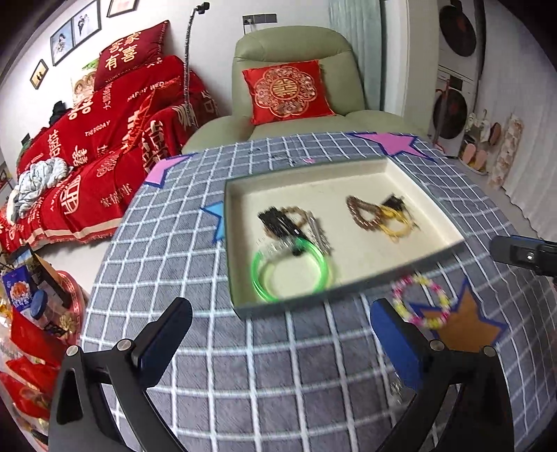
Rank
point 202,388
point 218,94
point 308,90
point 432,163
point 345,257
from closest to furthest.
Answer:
point 202,388
point 345,257
point 432,163
point 308,90
point 218,94

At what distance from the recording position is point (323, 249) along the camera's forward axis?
245 millimetres

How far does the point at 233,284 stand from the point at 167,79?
157.0 centimetres

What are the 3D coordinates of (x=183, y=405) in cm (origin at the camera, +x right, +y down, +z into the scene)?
(-9.1, 15.7, 13.9)

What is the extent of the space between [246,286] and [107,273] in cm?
23.3

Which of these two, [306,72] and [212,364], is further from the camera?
[306,72]

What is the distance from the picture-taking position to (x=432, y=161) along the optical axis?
407 millimetres

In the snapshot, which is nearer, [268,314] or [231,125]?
[268,314]

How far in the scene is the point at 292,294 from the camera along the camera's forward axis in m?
0.215

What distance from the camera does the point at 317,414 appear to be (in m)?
0.134

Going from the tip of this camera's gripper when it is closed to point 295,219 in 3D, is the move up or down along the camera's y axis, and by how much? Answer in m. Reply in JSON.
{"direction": "up", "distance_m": 0.060}

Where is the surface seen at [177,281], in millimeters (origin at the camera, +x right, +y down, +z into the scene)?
(-127, 53, 237)

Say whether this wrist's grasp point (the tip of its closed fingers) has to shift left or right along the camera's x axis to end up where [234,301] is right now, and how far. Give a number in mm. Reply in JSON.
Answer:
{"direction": "left", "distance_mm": 41}

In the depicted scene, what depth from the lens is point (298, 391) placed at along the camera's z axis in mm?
150

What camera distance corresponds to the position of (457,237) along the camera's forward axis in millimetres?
216

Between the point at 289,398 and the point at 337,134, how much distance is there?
0.559 metres

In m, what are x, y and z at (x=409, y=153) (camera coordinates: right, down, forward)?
(0.316, -0.207, 0.430)

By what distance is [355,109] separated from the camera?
104.2 cm

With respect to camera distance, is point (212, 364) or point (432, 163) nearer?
point (212, 364)

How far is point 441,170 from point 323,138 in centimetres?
30.0

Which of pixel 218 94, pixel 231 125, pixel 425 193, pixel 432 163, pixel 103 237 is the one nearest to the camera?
pixel 425 193

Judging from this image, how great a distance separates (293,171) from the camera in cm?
32.8

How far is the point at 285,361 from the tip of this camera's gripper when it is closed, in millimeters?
85

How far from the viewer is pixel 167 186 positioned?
39.0 centimetres

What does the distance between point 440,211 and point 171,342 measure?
335 mm

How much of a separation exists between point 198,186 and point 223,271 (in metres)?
0.211

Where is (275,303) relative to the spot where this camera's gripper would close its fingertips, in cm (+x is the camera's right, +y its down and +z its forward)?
(-0.5, 2.1, 4.9)
